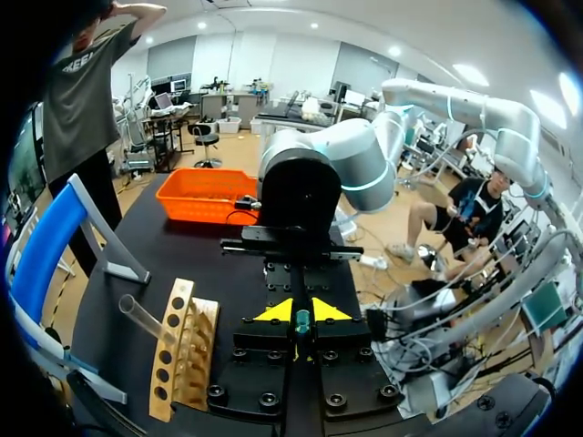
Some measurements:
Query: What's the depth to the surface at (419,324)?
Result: 87.1 centimeters
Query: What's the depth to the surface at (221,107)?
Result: 295.3 centimeters
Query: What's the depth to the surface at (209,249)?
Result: 42.1 centimeters
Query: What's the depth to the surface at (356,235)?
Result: 171.3 centimeters
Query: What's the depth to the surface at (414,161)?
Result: 359.6 centimeters
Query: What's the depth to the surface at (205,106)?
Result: 286.2 centimeters
